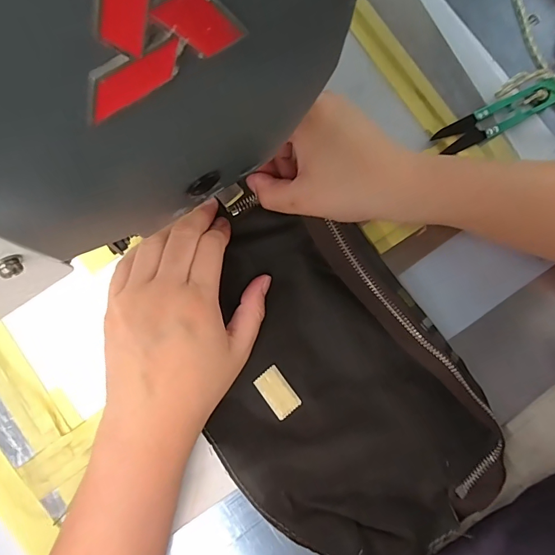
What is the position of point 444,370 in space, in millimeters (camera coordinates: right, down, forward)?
(106, 60, 262)

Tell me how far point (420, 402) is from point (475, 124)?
20.5 cm

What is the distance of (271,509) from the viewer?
24.5 centimetres

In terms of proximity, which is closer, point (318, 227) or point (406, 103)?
point (318, 227)

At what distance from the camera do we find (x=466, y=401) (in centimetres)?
25.7

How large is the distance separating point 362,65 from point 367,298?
0.176m

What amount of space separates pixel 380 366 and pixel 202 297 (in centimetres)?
12.4

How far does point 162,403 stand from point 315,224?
0.478 feet

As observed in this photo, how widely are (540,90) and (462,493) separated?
289 millimetres

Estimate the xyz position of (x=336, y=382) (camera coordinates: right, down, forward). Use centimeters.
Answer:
(3.8, 6.9, 26.7)

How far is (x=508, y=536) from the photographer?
0.230 m

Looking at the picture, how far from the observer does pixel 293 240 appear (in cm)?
28.3

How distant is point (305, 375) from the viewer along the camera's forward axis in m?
0.270

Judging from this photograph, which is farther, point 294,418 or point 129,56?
point 294,418

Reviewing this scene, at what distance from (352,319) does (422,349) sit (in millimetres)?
49

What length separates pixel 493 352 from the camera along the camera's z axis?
17.27 inches

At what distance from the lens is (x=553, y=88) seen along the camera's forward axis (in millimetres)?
305

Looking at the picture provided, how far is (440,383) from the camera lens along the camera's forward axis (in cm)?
25.5

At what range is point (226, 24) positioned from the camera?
0.086m

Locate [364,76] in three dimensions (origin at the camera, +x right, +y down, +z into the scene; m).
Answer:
(0.065, -0.149, 0.309)

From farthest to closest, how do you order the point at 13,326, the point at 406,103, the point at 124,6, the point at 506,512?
the point at 406,103
the point at 13,326
the point at 506,512
the point at 124,6

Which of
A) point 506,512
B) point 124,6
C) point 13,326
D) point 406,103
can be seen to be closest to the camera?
point 124,6

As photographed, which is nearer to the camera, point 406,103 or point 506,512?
point 506,512
